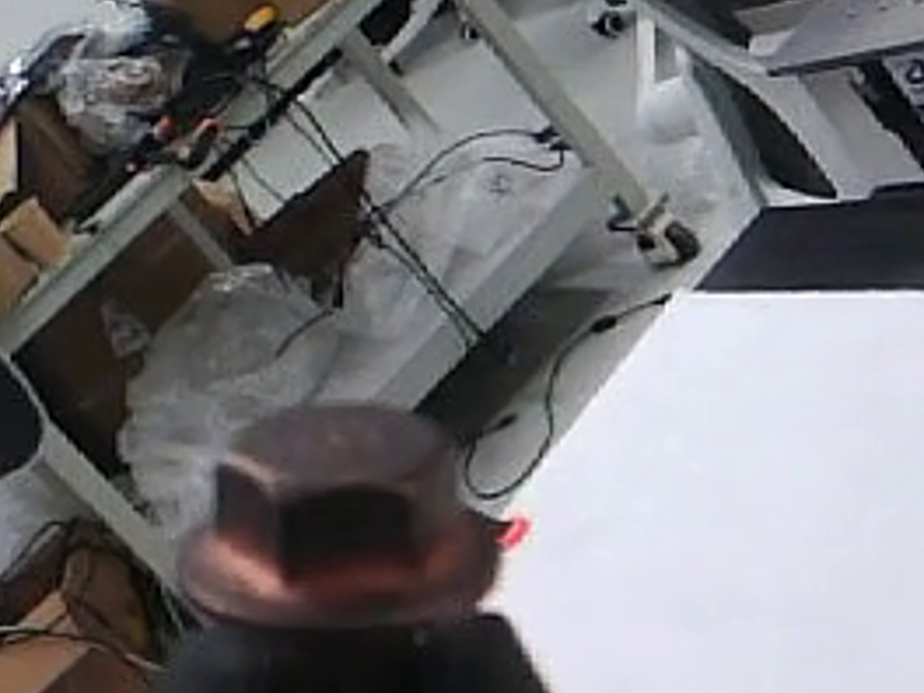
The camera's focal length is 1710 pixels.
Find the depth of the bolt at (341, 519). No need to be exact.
The z-distance from the camera to the bolt at (341, 519) is 0.10 m.

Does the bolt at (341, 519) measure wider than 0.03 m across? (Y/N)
N.

